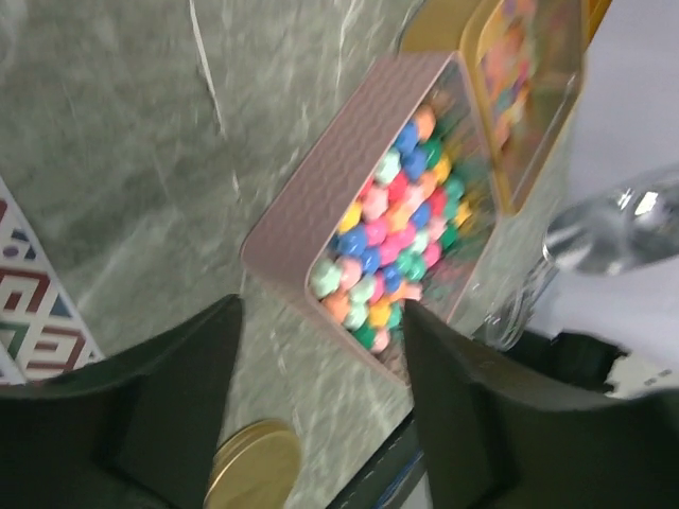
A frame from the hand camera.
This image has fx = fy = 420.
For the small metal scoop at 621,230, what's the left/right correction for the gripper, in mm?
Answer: 163 millimetres right
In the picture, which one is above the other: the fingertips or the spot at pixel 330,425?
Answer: the fingertips
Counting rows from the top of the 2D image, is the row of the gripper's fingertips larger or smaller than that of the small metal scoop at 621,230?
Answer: larger
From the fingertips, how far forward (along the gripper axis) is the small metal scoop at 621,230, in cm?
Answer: 8 centimetres
